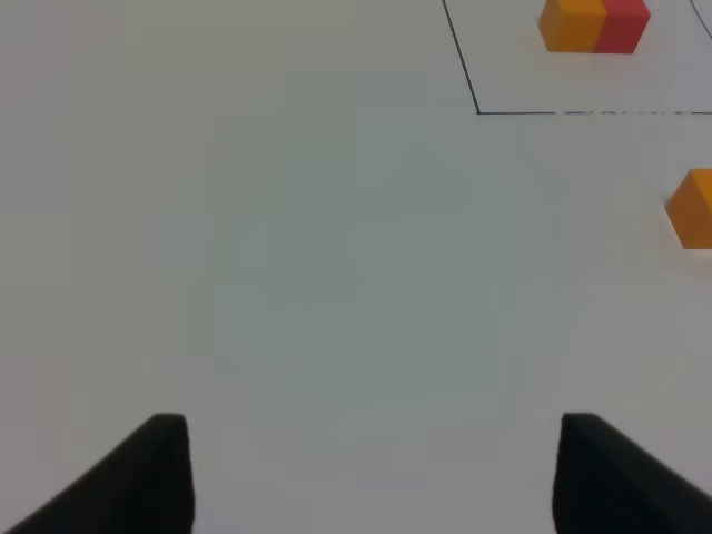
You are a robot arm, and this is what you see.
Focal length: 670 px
Question: In which direction and by how much should the end effector translate sideways to align with the orange block @ (570,22), in metres?
Answer: 0.145m to the right

Question: What forward distance along the gripper's pointing direction separates the fingertips from the orange block @ (570,22), in metres?
Answer: 0.406m

Question: In the tool frame, where vertically is the orange block @ (570,22) compared with the gripper's line of pointing, in metres?
Answer: 0.049m up

